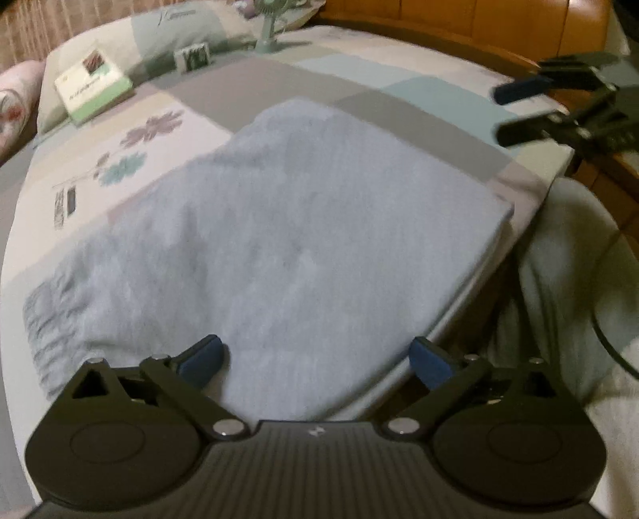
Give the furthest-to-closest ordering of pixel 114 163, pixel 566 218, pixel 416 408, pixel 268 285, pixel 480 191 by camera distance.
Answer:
pixel 114 163, pixel 566 218, pixel 480 191, pixel 268 285, pixel 416 408

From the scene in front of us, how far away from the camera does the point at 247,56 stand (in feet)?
1.928

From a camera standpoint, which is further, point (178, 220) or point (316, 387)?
point (178, 220)

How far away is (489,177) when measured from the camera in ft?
0.862

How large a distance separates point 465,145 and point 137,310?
14.29 inches

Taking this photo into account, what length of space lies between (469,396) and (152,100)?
66.1cm

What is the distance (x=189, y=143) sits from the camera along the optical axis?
1.070 ft

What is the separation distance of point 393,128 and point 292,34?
788mm

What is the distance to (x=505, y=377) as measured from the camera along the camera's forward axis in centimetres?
7.9

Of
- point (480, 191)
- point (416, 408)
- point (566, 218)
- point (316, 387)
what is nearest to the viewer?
point (416, 408)

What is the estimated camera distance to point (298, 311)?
0.155m

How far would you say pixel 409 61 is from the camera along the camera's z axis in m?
0.535

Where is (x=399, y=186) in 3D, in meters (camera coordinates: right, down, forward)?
(0.066, -0.067, 0.220)

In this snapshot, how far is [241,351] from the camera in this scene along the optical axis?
14.2cm

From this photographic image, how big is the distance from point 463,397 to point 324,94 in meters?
0.436

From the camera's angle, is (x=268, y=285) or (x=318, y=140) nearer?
(x=268, y=285)

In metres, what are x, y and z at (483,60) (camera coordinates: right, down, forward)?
(0.463, -0.581, 0.567)

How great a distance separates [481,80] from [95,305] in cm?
76.2

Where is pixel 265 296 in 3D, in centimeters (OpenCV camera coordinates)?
(-2.6, 1.3, 15.9)

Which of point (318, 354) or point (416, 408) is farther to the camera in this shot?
point (318, 354)

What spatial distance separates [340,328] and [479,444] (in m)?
0.101

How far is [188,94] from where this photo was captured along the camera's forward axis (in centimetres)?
44.9

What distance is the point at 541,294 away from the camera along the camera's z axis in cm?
27.8
